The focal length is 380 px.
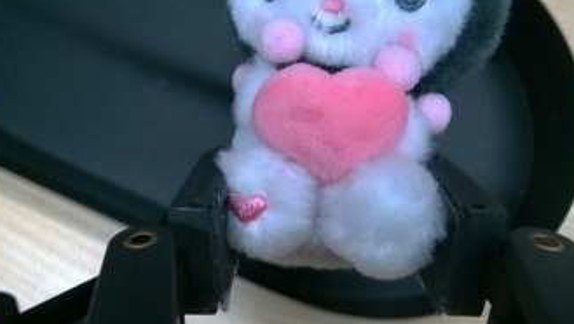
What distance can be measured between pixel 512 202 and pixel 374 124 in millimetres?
122

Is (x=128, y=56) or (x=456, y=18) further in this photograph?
(x=128, y=56)

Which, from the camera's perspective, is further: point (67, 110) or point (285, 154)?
point (67, 110)

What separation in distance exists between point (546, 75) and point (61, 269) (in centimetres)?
21.3

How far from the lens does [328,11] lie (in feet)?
0.237

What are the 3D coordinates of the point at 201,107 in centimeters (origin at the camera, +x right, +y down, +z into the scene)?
(-3.8, -2.4, 16.8)

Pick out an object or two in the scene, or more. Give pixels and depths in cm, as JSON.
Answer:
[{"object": "small white plush toy", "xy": [339, 128], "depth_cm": 6.7}, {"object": "tray", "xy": [51, 65], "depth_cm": 17.3}]

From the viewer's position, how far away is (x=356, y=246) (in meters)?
0.069

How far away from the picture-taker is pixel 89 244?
0.514ft

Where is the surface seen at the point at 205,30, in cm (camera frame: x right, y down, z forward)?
(-3.8, -6.1, 17.6)

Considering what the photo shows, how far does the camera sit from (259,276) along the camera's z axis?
15.0 cm

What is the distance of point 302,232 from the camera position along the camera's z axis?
7.3 cm

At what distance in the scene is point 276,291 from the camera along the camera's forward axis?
152 mm

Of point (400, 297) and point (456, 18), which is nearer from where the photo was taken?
point (456, 18)

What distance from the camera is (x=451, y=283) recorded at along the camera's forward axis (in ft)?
0.252

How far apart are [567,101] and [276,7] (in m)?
0.128

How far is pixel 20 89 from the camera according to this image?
170mm

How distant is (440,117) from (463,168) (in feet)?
0.305
